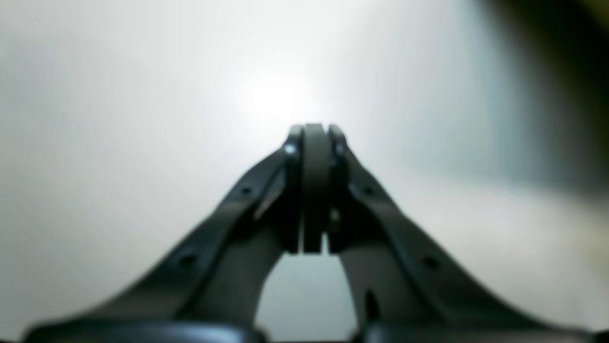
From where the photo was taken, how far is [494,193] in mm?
215

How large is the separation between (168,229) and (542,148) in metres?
0.289

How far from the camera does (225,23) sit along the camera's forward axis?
0.339 m

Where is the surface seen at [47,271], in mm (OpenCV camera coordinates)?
(-192, 74, 231)

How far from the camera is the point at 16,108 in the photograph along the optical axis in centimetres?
31.3

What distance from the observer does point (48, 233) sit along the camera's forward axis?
246 mm

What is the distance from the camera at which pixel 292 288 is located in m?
0.205

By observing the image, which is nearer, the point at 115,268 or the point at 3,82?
the point at 115,268

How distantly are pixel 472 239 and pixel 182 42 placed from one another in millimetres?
334

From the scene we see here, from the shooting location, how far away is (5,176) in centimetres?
27.7

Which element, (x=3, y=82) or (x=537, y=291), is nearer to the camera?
(x=537, y=291)

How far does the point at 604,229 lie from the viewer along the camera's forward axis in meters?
0.196

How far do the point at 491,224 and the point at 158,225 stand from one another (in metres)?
0.241

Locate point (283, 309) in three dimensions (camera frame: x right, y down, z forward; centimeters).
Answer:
(-1.3, 8.9, 20.0)

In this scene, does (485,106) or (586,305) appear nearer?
(586,305)

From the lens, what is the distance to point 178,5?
362mm

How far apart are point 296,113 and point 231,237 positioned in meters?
0.211

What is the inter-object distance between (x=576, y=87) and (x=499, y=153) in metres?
0.097

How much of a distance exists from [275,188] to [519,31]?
1.032ft

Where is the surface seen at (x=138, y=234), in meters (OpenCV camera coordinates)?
(-0.126, 0.048, 0.236)

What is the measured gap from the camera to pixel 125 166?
0.872 ft
